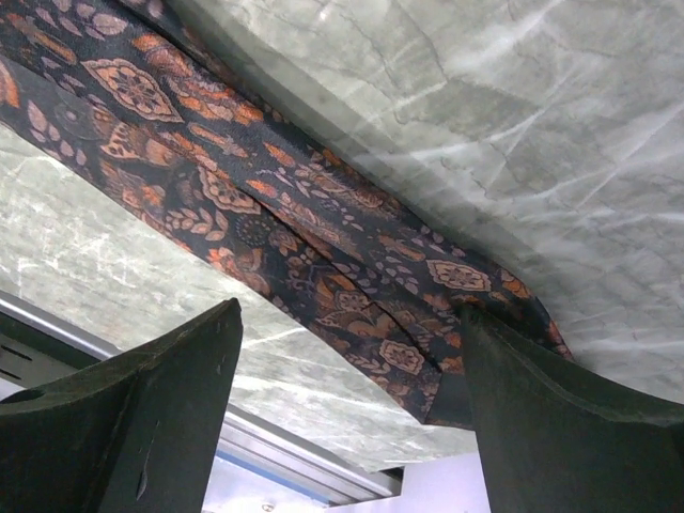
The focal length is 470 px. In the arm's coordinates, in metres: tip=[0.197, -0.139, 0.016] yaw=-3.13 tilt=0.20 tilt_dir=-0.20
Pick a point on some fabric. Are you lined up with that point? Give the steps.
Fabric: at (91, 72)
Where the gripper would land: (351, 299)
Gap right in the image ≈ -0.059 m
Gap up in the image ≈ 0.073 m
Image right, in the arm's axes = (cos(yaw), sin(yaw)) = (cos(-3.13), sin(-3.13)) = (-1.000, -0.012)
Image up, in the arm's axes = (-sin(yaw), cos(yaw)) = (0.012, -1.000)
Move = gap right * image right + gap up * image up = -0.059 * (-1.000, -0.012) + 0.073 * (0.012, -1.000) = (0.060, -0.072) m
Target = tip + move = (0.197, -0.139) + (0.060, -0.072) = (0.257, -0.211) m
Length of the move = sqrt(0.060^2 + (-0.072)^2) = 0.094 m
Lined up (within 0.02 m)? 0.094 >= 0.02, so no
